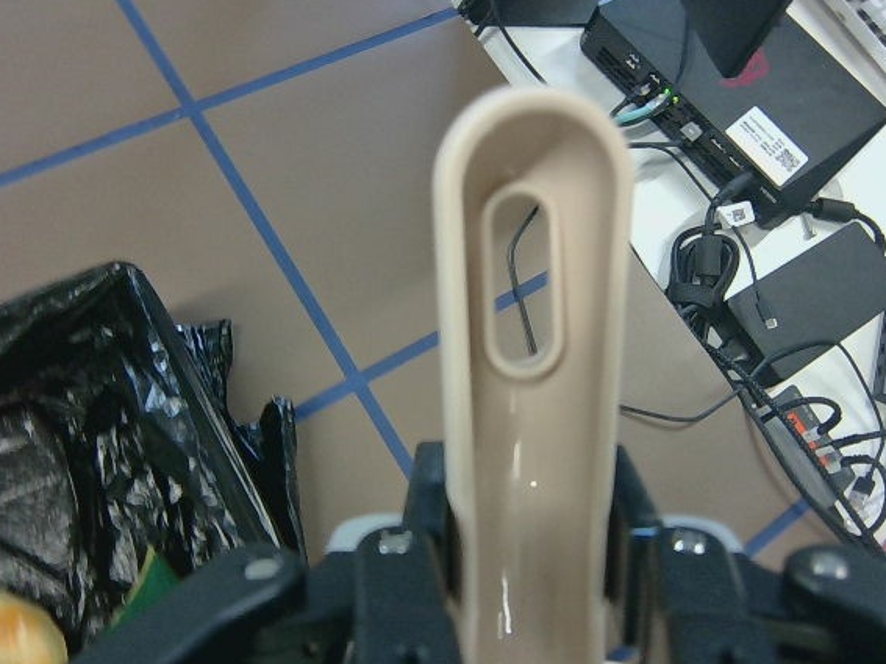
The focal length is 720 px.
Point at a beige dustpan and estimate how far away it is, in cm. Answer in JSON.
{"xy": [530, 424], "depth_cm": 15.2}
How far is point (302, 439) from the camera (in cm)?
47.8
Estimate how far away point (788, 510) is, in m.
0.53
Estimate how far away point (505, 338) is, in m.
0.53
